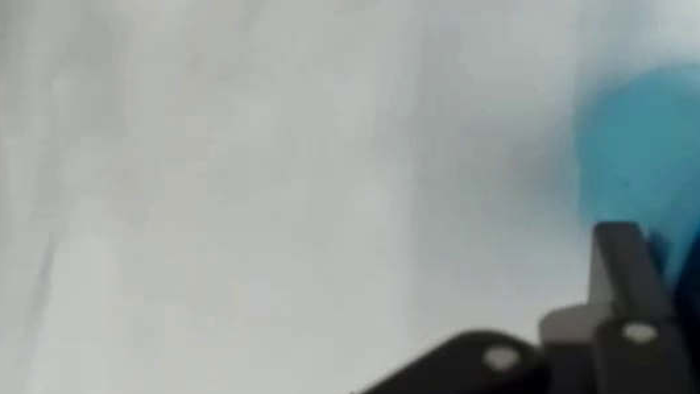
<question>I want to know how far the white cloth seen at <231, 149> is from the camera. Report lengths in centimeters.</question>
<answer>26.1 centimeters</answer>
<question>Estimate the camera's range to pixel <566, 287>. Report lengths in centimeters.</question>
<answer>27.2 centimeters</answer>
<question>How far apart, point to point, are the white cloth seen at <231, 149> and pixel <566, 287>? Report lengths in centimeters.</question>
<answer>10.1 centimeters</answer>
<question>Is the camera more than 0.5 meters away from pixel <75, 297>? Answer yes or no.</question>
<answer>no</answer>
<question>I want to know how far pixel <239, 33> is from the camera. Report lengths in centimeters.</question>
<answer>24.9 centimeters</answer>
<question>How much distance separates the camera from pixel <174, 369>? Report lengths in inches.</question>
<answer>11.3 inches</answer>
